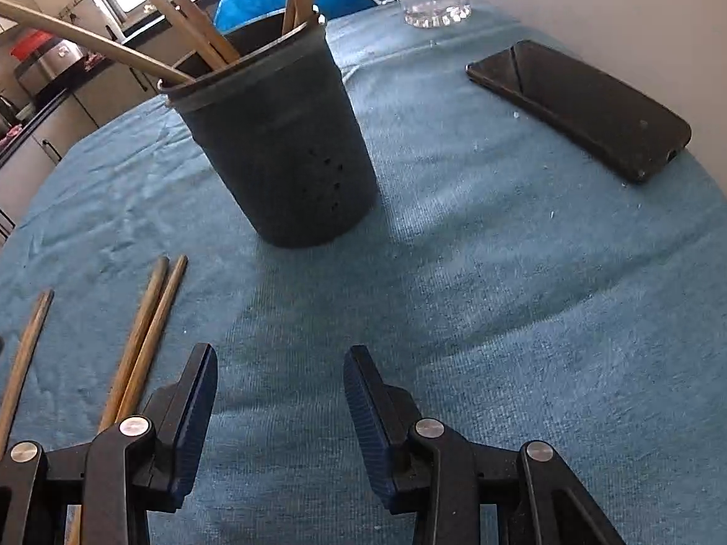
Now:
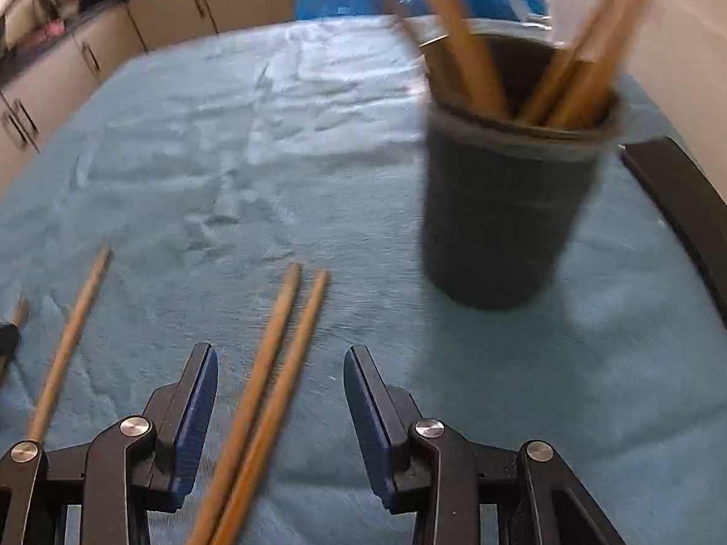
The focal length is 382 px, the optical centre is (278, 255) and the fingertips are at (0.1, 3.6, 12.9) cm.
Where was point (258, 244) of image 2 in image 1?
[145, 254]
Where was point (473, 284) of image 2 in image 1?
[296, 229]
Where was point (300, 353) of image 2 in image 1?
[163, 319]
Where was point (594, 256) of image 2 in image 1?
[428, 169]
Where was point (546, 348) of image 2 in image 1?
[369, 262]
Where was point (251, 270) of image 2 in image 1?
[138, 273]
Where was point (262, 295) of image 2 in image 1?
[143, 287]
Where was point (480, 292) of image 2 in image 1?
[303, 234]
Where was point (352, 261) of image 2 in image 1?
[206, 244]
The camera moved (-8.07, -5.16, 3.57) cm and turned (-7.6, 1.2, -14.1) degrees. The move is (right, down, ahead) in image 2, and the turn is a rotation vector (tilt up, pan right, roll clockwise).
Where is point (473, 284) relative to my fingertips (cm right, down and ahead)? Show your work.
Same point in image 1: (296, 229)
Lens distortion: too large to triangulate
Estimated depth: about 14.8 cm
Right of the camera: about 8.4 cm
Down from the camera: about 1.2 cm
Offset = (right, down, depth) - fingertips = (8.4, 1.2, 14.8) - (0.1, 3.6, 12.9) = (8.3, -2.4, 1.9) cm
Between the fingers? no
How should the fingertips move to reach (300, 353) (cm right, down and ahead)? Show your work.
Same point in image 1: (163, 319)
Lens distortion: small
Without the rotation = (163, 319) rotated by (7.6, -1.2, 14.1) degrees = (149, 238)
Parallax in x = 149 - 300 = -151 px
Pixels from centre = 149 - 278 = -129 px
Depth = (focal length * move right - pixels from centre * move ahead) / parallax = (382 * (-8.07) - (-129) * 3.57) / (-151) = (-3082.74 - (-460.53)) / (-151) = -2622.21 / (-151) = 17.4 cm
Right of the camera = (x - centre x) * depth / focal length = (300 - 278) * 17.4 / 382 = 1.0 cm
Down from the camera = (y - centre y) * depth / focal length = (353 - 255) * 17.4 / 382 = 4.5 cm
Offset = (right, down, depth) - fingertips = (1.0, 4.5, 17.4) - (0.1, 3.6, 12.9) = (0.9, 0.9, 4.5) cm
Between the fingers? no
